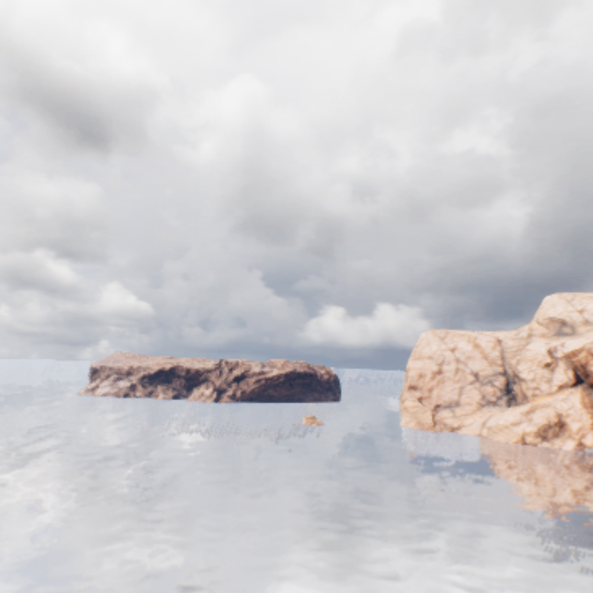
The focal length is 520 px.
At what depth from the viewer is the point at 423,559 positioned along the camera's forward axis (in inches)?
2319

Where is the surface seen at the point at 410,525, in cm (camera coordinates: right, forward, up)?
(1355, 6957, -2993)

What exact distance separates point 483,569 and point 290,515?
23132 mm

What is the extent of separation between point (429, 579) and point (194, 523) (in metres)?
27.2

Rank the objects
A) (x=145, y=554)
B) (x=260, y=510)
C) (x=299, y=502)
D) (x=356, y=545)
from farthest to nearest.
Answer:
(x=299, y=502)
(x=260, y=510)
(x=356, y=545)
(x=145, y=554)

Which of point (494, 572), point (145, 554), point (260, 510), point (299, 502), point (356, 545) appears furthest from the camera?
point (299, 502)

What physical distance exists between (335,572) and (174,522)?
2135cm

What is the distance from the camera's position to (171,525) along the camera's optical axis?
61.7m

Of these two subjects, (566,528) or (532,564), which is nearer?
(532,564)

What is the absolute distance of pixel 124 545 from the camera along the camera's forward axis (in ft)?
179

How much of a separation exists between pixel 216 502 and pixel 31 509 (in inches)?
985

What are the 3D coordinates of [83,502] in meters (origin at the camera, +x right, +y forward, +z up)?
(-29.76, 67.00, -29.07)

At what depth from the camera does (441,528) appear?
69349 mm

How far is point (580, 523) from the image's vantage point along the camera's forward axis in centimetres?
7626

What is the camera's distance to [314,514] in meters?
70.7

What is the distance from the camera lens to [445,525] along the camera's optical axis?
232 feet

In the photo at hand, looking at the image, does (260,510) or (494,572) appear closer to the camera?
(494,572)

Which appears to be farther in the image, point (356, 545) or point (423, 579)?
point (356, 545)

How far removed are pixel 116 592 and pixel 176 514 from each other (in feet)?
70.8

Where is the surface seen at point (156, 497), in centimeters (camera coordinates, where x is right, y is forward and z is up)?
(-2062, 7159, -2955)

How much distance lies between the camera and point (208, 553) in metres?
54.7

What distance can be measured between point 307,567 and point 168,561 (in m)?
14.4

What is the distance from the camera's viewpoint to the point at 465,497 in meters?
84.4
